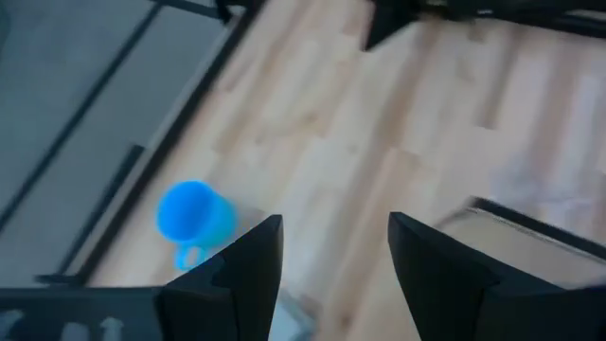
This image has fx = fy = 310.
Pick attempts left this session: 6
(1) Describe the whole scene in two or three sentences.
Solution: A bright blue mug sits on a light wooden surface, with a grey panel edged in black to its left. Two dark gripper fingers reach in from the bottom of the view, and a dark-edged tray or box is partly visible at the right. The picture is quite blurry, and some dark shapes along the top are hard to identify.
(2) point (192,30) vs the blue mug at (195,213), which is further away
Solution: point (192,30)
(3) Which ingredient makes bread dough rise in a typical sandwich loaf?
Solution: Yeast
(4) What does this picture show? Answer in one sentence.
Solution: It is a blurry view past a dark two-fingered gripper onto a pale wooden surface with a blue mug on it.
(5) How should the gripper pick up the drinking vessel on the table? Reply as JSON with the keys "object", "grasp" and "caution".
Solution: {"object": "blue mug", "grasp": "close the fingers gently on the handle or across the rim", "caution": "check whether it holds liquid and avoid squeezing too hard"}
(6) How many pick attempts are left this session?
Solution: There are 6 pick attempts left this session.
